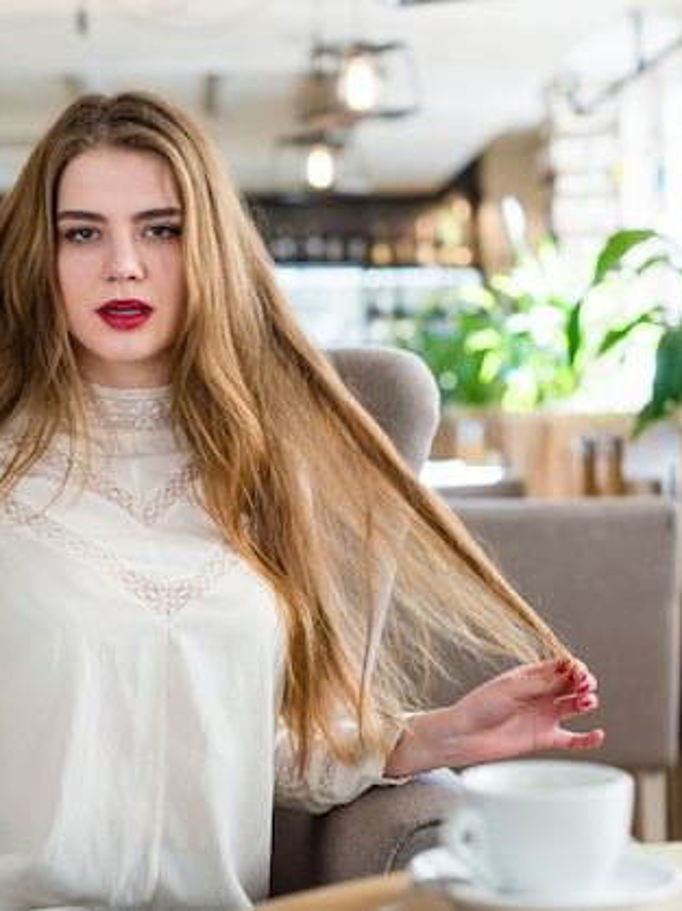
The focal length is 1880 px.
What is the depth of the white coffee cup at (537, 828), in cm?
94.7
